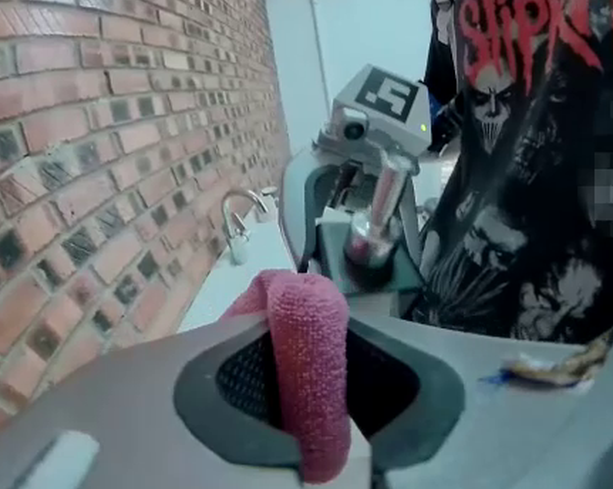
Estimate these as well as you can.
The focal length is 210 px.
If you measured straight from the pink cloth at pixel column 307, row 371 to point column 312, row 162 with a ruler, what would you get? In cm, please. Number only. 14.1
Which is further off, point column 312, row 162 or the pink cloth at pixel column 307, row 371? point column 312, row 162
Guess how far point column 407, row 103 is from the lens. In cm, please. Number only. 14.6
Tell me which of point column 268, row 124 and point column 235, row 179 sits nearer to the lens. point column 235, row 179
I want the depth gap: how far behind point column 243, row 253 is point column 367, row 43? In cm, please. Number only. 43.2
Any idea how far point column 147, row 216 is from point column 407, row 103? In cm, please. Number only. 51.5
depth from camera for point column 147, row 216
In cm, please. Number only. 41.6
